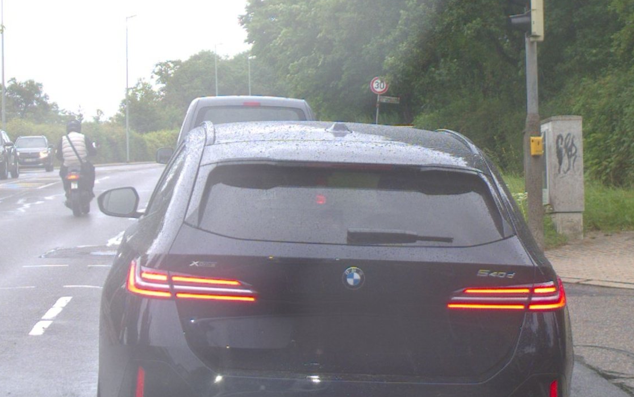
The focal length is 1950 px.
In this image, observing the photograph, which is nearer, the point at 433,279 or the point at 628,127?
the point at 433,279

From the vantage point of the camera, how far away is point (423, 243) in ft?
22.5

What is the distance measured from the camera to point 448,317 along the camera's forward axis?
22.2 feet

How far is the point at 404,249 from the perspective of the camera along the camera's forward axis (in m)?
6.77

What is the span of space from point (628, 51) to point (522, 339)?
106ft

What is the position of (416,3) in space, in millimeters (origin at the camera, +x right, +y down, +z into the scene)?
(2270, -4416, 44389)

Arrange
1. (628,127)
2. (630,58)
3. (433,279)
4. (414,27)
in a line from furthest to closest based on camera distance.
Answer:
(414,27)
(630,58)
(628,127)
(433,279)

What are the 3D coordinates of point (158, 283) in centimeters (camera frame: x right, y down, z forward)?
(-55, 29, 676)

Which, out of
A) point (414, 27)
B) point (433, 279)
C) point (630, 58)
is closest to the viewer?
point (433, 279)

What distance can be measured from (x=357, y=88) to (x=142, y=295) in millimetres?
63375

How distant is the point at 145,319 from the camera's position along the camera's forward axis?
22.2ft

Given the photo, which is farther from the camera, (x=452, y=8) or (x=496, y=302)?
(x=452, y=8)

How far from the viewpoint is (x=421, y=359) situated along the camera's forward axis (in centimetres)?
676

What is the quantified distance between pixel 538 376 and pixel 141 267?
4.71ft

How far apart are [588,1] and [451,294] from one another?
34.0 meters

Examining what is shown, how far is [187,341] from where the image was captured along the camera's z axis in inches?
267

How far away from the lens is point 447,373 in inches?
267

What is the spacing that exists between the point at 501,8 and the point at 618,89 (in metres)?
4.29

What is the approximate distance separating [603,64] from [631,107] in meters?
4.10

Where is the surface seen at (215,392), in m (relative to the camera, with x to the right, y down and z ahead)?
(-0.35, 0.67, 6.76)

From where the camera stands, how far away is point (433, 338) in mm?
6715

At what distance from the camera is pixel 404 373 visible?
6.75 metres

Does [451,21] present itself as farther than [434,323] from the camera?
Yes
